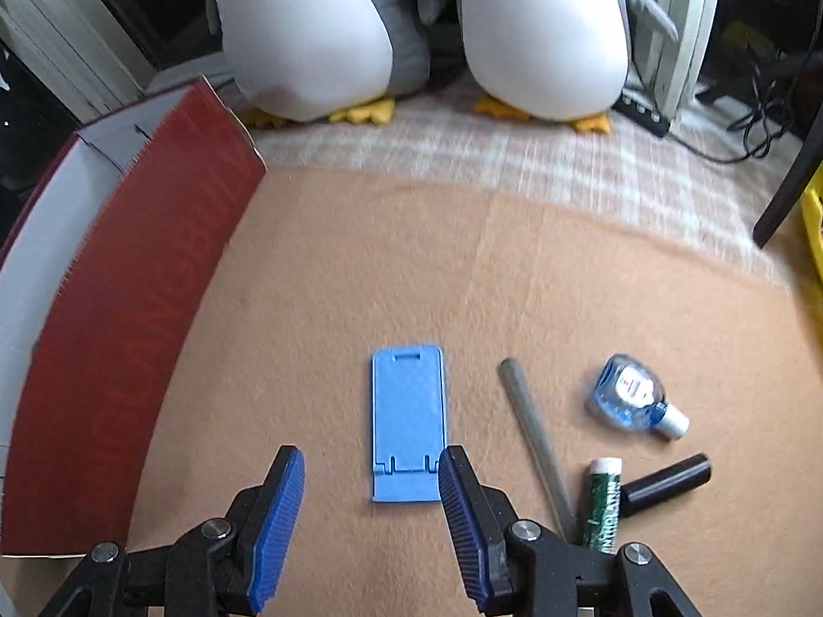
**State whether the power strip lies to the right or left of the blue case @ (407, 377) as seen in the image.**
Right

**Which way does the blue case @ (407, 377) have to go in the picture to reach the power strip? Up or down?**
Up

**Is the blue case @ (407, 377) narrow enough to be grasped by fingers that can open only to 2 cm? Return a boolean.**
False

